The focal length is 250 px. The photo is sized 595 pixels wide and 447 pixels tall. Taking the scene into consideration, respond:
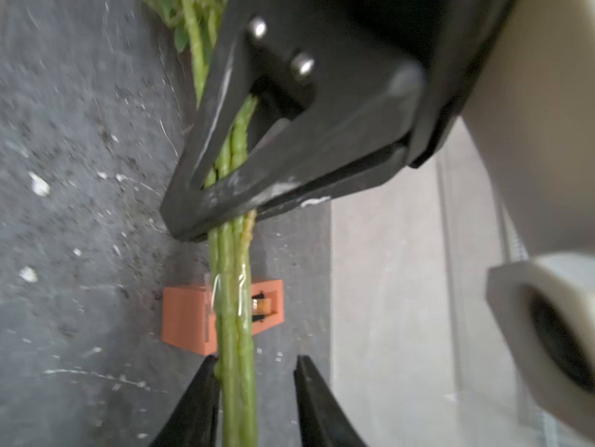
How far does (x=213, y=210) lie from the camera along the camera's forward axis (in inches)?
2.90

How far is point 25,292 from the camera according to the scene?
0.12 m

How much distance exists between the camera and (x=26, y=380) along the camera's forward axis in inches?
4.82

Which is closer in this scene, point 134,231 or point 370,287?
point 134,231

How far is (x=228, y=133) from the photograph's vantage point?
84 mm

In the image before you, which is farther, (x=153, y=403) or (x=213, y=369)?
(x=153, y=403)

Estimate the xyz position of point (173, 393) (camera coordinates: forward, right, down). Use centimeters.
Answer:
(20.6, -11.0, 13.9)

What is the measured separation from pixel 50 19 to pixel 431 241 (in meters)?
0.60

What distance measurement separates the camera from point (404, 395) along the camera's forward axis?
0.51m

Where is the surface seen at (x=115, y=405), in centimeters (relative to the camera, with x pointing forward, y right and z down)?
(16.3, -13.3, 12.3)

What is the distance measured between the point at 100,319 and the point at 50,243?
58mm

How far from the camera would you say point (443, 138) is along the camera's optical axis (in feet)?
0.33

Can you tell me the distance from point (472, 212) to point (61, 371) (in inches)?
24.11

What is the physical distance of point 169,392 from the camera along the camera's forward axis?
0.20 m

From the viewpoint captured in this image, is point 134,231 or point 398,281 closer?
point 134,231

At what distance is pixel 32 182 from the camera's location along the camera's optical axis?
12.9 cm

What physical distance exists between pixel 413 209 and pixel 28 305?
59.0 centimetres

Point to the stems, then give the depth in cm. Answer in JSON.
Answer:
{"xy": [230, 316], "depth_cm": 7.8}
